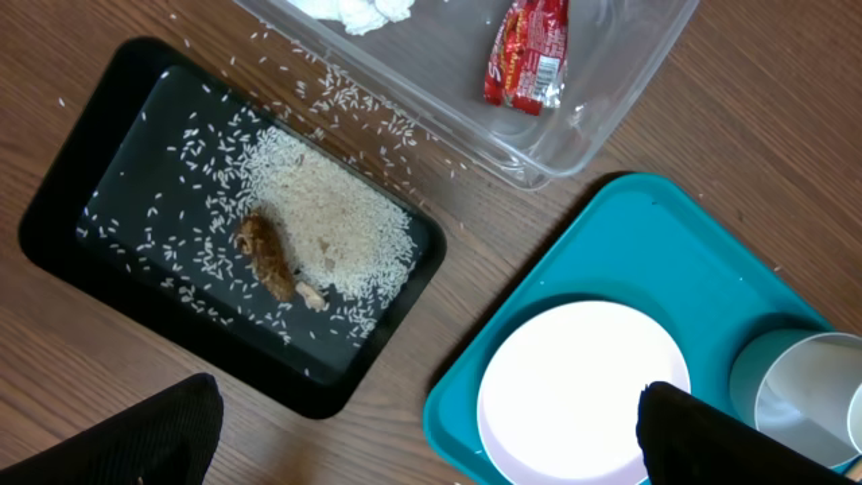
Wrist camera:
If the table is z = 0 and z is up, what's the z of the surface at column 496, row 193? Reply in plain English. Measured up from the table, the surface at column 496, row 193 is at 0.0 cm.
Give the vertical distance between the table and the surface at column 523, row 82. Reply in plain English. Measured up from the table, the surface at column 523, row 82 is at 2.3 cm.
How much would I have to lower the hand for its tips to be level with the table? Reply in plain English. To bring its tips level with the table, the hand must descend 27.5 cm.
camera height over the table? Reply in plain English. The lens's height over the table is 36.4 cm.
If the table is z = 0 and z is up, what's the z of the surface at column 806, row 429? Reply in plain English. Measured up from the table, the surface at column 806, row 429 is at 2.6 cm.
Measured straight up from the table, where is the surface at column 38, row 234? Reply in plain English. Relative to the table, the height of the surface at column 38, row 234 is 1.8 cm.
